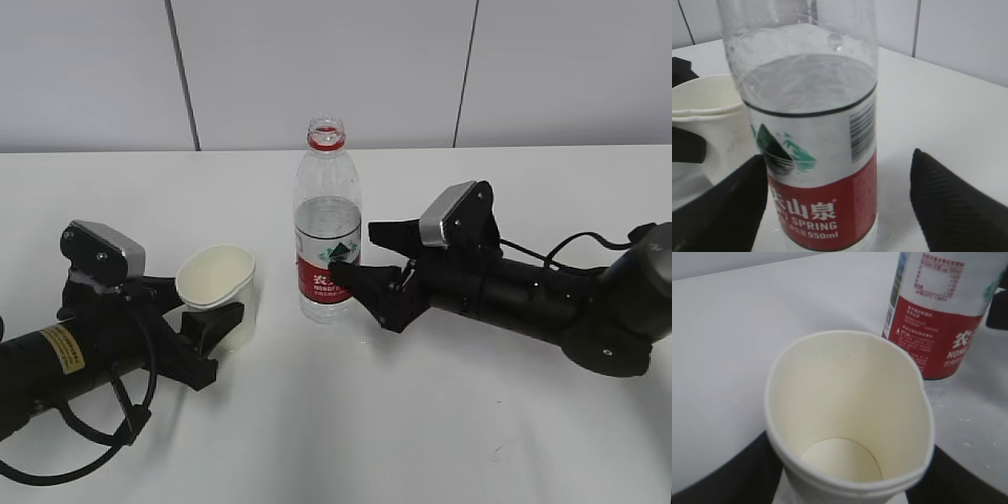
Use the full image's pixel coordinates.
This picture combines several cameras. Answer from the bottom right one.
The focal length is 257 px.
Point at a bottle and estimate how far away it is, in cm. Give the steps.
Location: (939, 330)
Endpoints: (890, 299), (981, 319)
Size in the image = √((981 - 890)² + (319 - 299)²) = 93 px
Real size ≈ 5.5 cm
Distance from the camera = focal length · real size / size in the image = 257 · 5.5 / 93 = 15.2 cm
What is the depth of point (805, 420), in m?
0.139
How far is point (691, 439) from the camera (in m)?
0.168
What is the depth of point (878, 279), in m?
0.395
